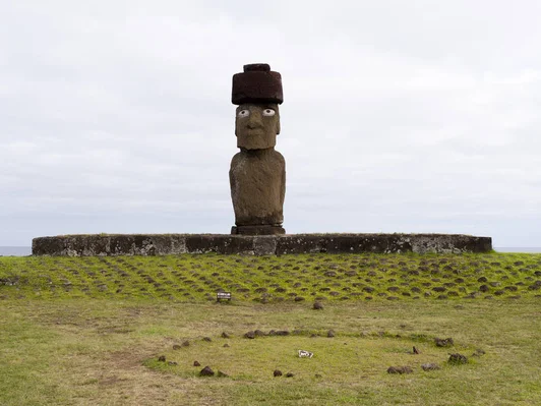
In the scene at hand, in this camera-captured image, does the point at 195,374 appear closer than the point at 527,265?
Yes

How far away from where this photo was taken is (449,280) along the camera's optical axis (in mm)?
15002

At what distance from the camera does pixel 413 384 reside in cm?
693

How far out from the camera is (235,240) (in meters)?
18.4

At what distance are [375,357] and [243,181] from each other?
11.6 meters

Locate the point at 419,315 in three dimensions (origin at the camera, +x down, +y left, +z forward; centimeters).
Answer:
(213, -281, 1175)

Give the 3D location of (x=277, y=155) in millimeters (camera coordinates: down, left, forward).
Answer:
(-1515, -208, 19635)

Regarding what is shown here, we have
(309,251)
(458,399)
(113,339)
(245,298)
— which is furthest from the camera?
(309,251)

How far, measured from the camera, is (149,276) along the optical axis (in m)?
15.9

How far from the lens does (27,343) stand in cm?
932

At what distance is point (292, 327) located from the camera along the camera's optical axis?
10636mm

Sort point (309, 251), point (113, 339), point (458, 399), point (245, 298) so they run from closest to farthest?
point (458, 399), point (113, 339), point (245, 298), point (309, 251)

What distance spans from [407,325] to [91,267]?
9820 mm

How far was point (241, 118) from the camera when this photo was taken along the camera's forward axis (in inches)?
755

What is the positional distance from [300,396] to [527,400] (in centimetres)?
228

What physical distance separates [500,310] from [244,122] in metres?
9.82

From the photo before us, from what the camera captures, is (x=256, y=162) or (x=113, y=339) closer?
(x=113, y=339)

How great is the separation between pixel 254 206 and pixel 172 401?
43.1ft

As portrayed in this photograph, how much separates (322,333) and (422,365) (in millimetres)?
2549

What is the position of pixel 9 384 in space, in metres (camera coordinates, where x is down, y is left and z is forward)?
(2.09, 3.01, 7.07)

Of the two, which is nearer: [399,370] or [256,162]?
[399,370]

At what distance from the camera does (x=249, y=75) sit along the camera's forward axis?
19.1 metres

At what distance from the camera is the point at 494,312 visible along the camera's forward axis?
12.0m
